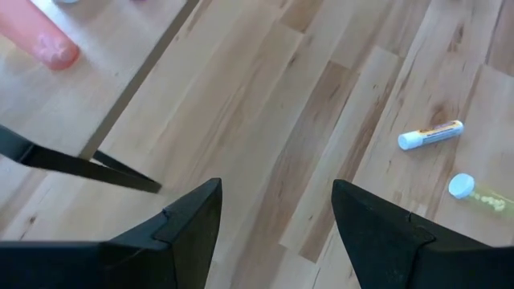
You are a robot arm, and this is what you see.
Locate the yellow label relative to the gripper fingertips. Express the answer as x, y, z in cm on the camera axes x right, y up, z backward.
(21.1, 4.4, -18.6)

